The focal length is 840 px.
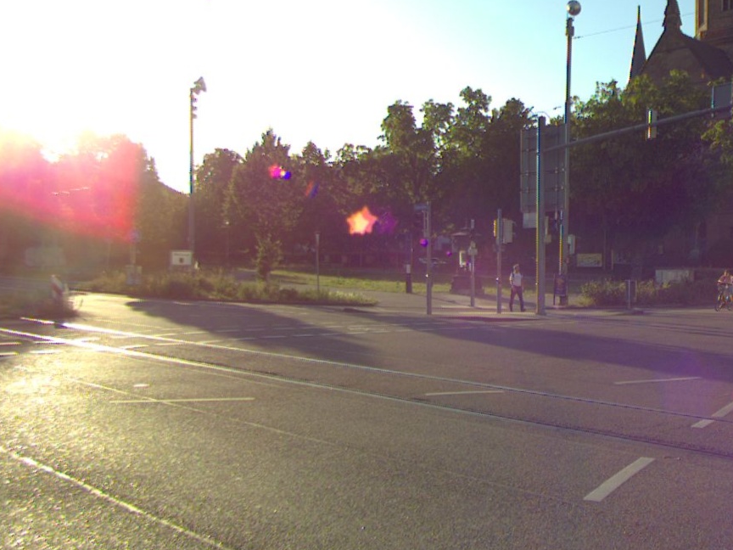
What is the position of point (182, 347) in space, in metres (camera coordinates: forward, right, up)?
(14.47, -2.91, -1.14)

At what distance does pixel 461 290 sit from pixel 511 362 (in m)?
28.2

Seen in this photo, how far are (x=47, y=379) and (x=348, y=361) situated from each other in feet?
13.0

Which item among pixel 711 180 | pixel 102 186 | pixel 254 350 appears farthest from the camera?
pixel 711 180

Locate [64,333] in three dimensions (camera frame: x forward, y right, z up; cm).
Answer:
(1723, -559, -106)

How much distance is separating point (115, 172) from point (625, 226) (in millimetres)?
34261

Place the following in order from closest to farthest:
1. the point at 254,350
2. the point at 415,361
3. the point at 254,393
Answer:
the point at 254,393 → the point at 415,361 → the point at 254,350

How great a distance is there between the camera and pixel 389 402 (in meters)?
8.87

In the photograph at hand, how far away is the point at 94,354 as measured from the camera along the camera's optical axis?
1339cm

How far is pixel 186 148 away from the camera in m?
56.1

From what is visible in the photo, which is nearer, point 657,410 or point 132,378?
point 657,410

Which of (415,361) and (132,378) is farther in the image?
(415,361)

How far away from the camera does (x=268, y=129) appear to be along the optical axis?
131 feet

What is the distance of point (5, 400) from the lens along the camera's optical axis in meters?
9.09

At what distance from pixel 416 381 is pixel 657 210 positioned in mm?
51221

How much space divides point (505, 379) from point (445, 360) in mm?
2058

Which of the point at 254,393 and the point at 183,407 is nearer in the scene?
the point at 183,407

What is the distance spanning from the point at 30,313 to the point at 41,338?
6.99 m

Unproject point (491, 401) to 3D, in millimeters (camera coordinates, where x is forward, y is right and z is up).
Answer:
(9097, 1375, -1320)

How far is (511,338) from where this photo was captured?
16172 mm

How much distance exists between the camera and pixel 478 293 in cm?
3890

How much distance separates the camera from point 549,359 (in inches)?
494

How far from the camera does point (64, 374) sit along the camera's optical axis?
433 inches
